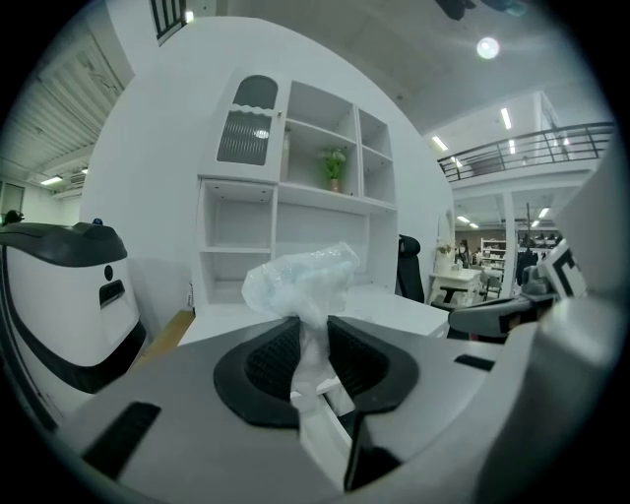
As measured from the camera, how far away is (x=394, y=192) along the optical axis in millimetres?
777

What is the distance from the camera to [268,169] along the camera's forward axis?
1.600ft

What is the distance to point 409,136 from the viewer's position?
1235mm

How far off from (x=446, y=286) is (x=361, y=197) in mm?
1140

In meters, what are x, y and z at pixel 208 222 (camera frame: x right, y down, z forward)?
(-0.413, -0.104, 0.510)

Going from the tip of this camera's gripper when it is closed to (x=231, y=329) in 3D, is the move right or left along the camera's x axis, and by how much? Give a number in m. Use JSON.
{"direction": "left", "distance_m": 0.259}

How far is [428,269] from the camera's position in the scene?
140.0 centimetres

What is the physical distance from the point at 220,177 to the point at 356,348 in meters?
0.58

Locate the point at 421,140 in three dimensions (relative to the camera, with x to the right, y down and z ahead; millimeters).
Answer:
(1369, -1376, 1366)

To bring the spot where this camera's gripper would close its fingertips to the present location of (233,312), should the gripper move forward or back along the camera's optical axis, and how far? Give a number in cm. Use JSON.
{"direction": "forward", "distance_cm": 38.5}

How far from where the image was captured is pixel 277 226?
0.76 meters

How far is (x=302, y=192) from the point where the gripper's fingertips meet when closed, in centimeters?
56.9

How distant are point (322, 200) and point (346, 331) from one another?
67.1 cm

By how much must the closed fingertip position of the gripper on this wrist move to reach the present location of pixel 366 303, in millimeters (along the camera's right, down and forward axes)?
(246, 205, 547)

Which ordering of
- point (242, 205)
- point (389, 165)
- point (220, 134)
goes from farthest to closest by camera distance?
point (389, 165)
point (242, 205)
point (220, 134)

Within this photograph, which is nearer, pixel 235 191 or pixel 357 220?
pixel 235 191

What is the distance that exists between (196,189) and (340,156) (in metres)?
0.67

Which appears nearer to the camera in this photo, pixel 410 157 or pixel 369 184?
pixel 369 184

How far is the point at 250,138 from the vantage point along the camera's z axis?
0.46m

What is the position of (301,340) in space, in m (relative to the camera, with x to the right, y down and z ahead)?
(-0.009, 0.070, 0.104)

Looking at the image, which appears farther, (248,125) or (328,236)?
(328,236)

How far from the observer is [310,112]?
2.347 ft

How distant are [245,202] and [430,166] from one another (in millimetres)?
2112

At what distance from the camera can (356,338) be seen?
76mm

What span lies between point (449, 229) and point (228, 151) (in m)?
2.54

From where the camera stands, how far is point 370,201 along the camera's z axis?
27.27 inches

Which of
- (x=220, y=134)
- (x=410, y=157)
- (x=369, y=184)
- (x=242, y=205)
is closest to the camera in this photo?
(x=220, y=134)
